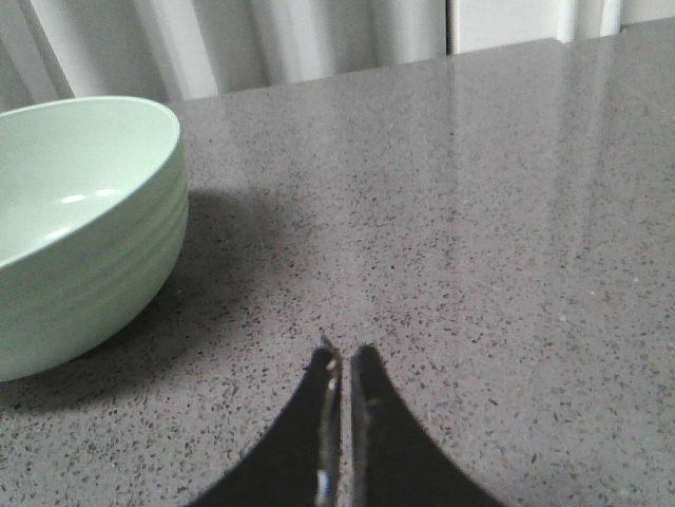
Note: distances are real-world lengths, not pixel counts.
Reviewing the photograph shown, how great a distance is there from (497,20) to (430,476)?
1.965 feet

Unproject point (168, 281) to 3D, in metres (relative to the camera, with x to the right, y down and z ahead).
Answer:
(-0.110, 0.025, 0.327)

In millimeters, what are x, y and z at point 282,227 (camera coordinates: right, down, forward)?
(-41, -10, 359)

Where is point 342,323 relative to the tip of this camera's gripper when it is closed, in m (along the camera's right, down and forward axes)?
(0.000, 0.011, 0.158)

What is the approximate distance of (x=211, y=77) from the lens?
60.0 cm

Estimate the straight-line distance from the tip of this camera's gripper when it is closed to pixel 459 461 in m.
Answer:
0.11

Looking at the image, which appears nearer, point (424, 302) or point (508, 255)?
point (424, 302)

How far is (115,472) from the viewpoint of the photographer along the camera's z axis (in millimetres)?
224

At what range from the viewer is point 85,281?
22.4 cm

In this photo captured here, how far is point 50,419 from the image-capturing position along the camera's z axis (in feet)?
0.83

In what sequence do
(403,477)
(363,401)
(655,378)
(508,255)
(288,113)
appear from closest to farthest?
(403,477)
(363,401)
(655,378)
(508,255)
(288,113)

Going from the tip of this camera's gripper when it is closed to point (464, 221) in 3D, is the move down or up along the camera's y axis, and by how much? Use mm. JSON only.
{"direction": "up", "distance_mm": 45}

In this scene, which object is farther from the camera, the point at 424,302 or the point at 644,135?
the point at 644,135

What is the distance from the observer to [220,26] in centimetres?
57.7

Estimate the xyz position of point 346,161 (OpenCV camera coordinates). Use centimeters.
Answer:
(0.4, -6.7, 42.5)

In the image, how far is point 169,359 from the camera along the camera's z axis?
0.27 m

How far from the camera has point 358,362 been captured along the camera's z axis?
10.3cm

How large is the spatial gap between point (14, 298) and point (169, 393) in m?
0.08

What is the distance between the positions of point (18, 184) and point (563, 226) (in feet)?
1.16

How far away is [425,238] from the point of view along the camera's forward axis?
12.77 inches

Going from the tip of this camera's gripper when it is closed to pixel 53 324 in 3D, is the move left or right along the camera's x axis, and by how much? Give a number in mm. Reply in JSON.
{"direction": "left", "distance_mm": 126}

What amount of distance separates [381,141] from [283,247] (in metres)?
0.16

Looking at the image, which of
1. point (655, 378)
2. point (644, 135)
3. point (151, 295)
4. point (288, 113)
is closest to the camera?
point (655, 378)

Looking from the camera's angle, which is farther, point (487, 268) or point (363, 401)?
point (487, 268)

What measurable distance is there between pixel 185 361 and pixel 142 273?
0.05 metres

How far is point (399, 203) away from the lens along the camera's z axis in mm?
362

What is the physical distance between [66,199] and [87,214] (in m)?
0.02
